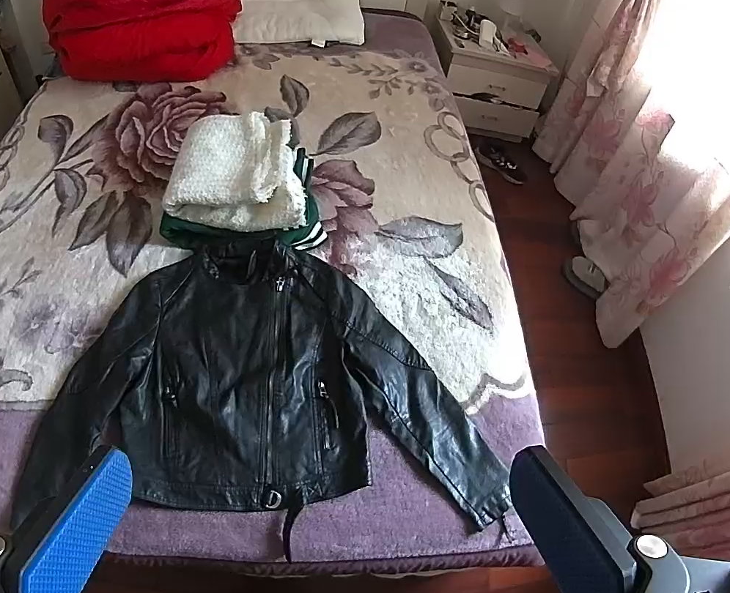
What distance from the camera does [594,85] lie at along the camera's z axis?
2.596 ft

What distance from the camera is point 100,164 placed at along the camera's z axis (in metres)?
0.571

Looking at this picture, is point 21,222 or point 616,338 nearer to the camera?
point 21,222

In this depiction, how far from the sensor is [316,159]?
2.055ft

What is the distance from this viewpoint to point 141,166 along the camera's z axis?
1.891 ft

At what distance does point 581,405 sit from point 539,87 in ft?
2.445

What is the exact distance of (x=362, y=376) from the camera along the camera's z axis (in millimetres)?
451

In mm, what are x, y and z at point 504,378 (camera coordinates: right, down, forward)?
(158, 90, 489)

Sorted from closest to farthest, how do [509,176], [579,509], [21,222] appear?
[579,509]
[21,222]
[509,176]

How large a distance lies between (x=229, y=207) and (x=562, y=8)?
1.064m

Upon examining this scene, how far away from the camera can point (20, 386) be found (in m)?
0.383

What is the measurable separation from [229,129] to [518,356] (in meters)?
0.440

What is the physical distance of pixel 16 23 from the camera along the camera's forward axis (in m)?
0.729

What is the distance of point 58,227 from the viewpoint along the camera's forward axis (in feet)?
1.647

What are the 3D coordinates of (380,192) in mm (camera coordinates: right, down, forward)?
(22, -142, 608)

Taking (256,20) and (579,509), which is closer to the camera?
(579,509)

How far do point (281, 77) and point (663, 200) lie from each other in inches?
29.06
